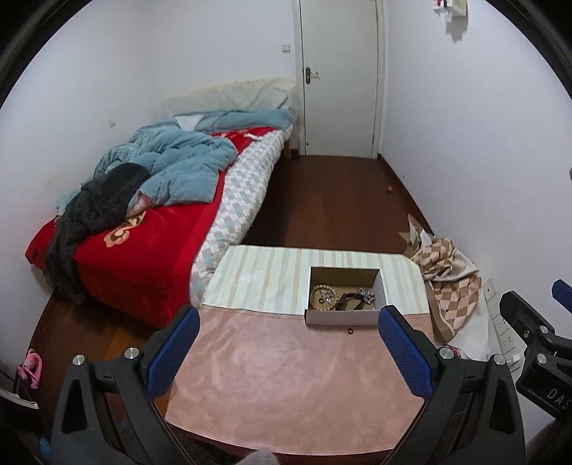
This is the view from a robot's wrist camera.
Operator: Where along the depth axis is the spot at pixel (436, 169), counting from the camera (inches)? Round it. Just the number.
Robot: 45
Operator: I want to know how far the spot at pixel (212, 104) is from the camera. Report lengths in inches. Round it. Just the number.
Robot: 78
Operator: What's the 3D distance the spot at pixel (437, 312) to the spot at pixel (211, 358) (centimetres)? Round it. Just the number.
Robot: 84
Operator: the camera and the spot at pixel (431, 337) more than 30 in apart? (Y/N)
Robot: N
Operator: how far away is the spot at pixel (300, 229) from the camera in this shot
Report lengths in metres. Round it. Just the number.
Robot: 1.44
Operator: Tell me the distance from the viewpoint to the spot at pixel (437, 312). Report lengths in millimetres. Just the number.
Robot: 711
